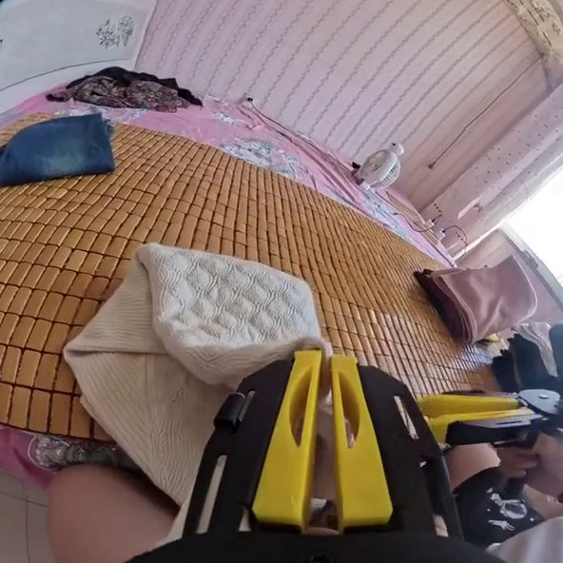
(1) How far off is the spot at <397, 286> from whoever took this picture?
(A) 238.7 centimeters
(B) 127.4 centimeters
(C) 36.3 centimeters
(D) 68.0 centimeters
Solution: (D)
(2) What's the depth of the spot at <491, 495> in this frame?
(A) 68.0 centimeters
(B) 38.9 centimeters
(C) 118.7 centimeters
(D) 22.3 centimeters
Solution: (D)
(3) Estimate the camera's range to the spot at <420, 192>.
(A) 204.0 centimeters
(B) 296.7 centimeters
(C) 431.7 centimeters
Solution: (A)
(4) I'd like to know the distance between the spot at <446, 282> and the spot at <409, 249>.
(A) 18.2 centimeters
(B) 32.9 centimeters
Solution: (B)
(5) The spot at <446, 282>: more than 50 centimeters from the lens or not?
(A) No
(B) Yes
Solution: (B)
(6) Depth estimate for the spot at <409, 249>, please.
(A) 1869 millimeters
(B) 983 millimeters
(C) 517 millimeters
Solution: (B)
